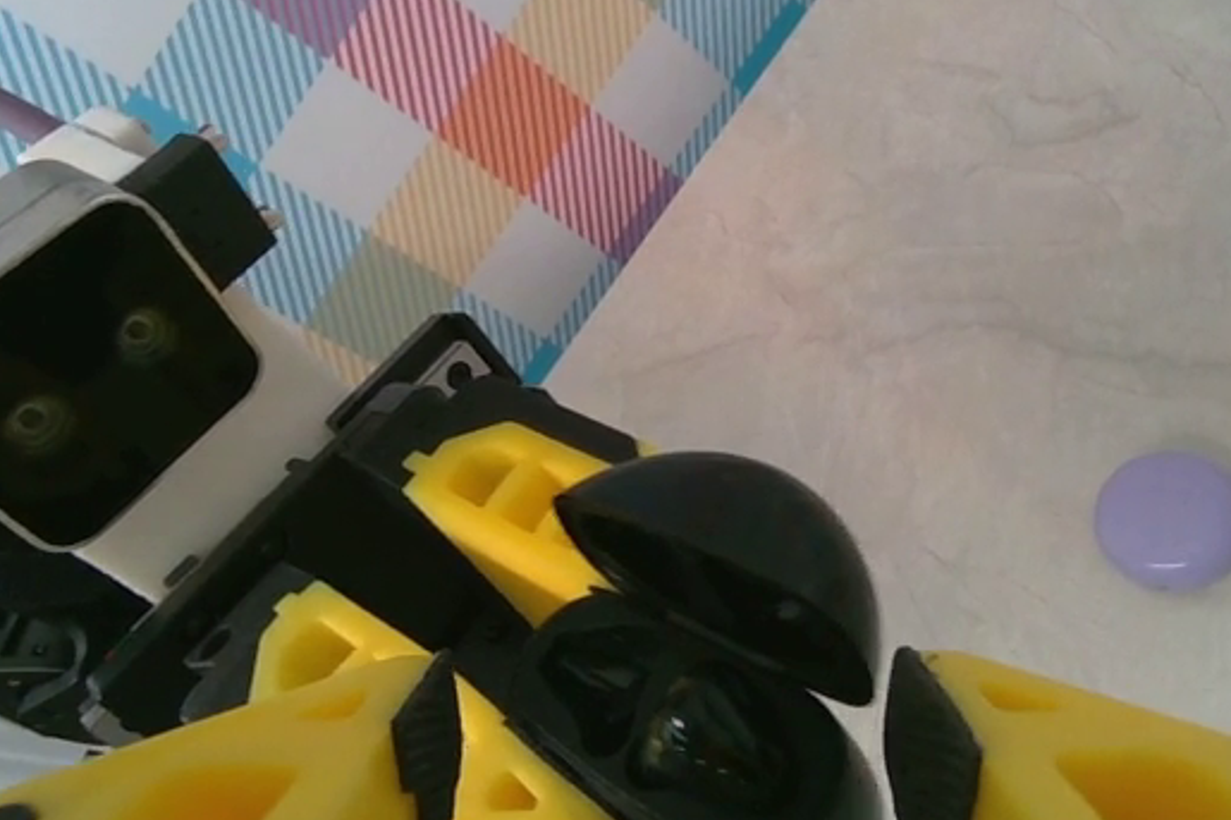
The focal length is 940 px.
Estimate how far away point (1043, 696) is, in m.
0.08
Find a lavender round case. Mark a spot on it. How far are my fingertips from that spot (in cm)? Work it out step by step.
Where the fingertips would meet: pixel (670, 702), depth ≈ 9.3 cm
Lavender round case: pixel (1174, 519), depth ≈ 31.8 cm
Ahead = object depth - fingertip depth = 31.8 - 9.3 = 22.5 cm
Right of the fingertips ≈ 17.6 cm
Down from the fingertips ≈ 2.4 cm
Straight-line distance = √(ahead² + right² + down²) = √(22.5² + 17.6² + 2.4²) = 28.7 cm
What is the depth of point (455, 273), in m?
0.74
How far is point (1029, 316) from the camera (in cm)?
43.0
